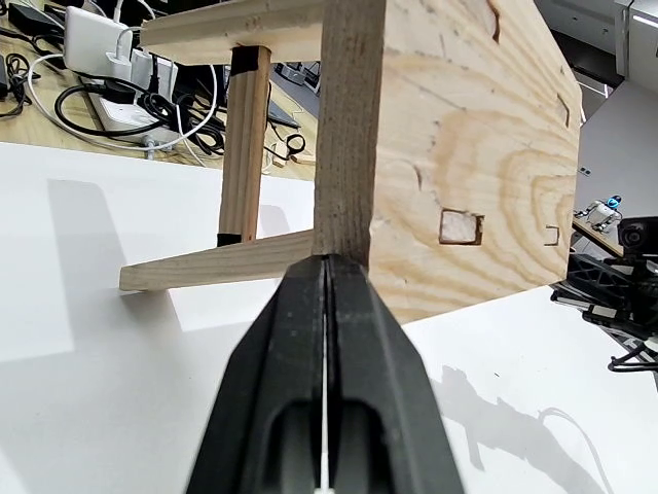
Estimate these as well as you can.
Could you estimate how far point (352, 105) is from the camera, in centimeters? 9.6 cm
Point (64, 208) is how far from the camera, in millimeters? 269 mm
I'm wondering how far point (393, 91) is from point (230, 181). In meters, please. 0.119 m
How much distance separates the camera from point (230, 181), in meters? 0.184 m
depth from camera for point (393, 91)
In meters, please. 0.093 m
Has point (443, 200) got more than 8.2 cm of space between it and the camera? yes
